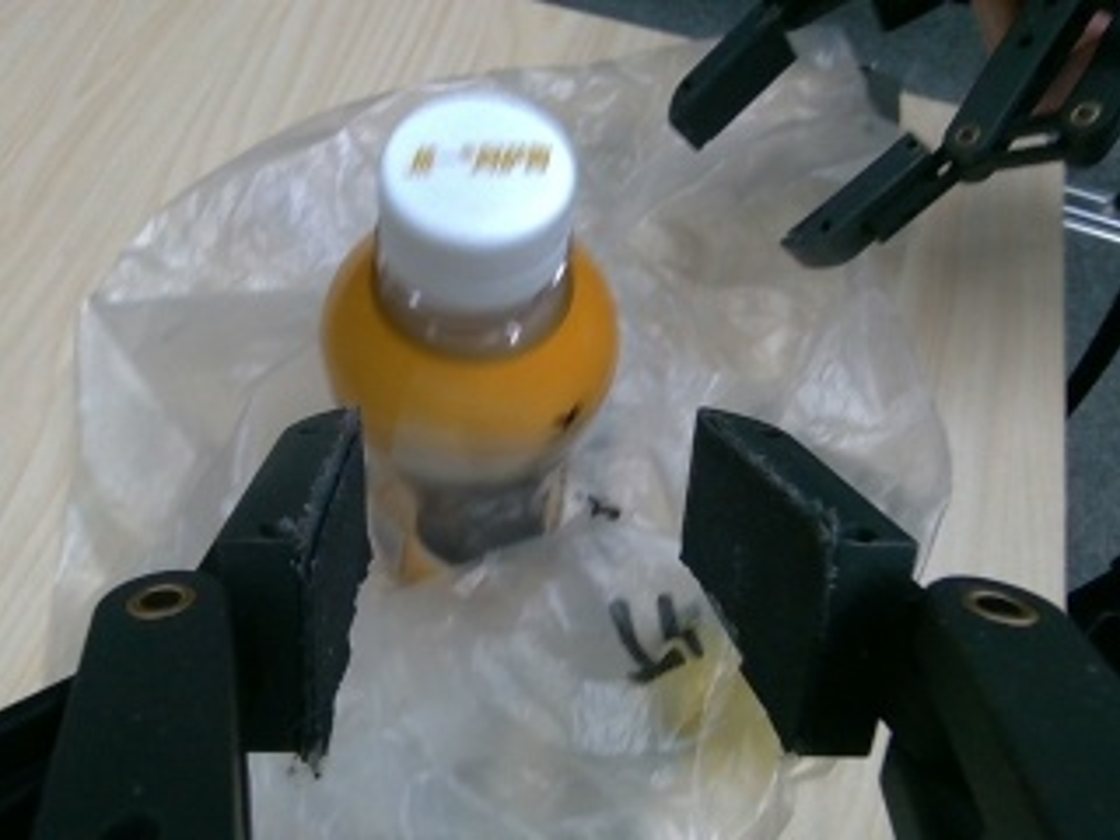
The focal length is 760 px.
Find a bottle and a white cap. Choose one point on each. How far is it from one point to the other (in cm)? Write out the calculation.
Bottle: pixel (470, 313), depth ≈ 12.1 cm
White cap: pixel (481, 159), depth ≈ 11.2 cm
Offset in the image plane ≈ 2.2 cm
Depth offset = 12.1 − 11.2 = 0.9 cm
Distance = √(offset in the image plane² + depth offset²) = √(2.2² + 0.9²) = 2.4 cm
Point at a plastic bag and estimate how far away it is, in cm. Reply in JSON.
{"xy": [551, 712], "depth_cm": 18.6}
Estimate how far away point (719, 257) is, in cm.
30.4
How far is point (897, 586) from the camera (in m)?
0.070
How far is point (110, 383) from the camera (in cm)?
24.4
